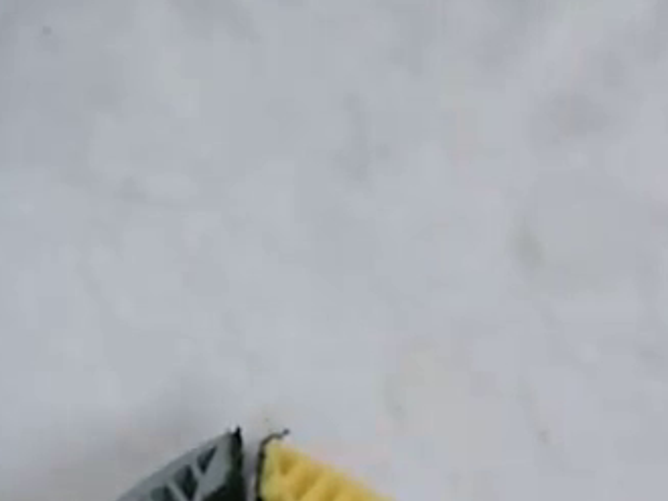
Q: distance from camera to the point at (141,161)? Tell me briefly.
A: Close to 15.1 centimetres.
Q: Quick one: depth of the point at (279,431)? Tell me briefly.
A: 13.9 centimetres.
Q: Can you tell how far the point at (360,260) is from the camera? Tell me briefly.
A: Estimated at 14.3 centimetres.
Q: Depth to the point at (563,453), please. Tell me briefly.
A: Roughly 13.2 centimetres from the viewpoint.
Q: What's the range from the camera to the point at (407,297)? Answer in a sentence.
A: I'd estimate 14.0 centimetres.
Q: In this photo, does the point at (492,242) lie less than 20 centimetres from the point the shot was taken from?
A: yes
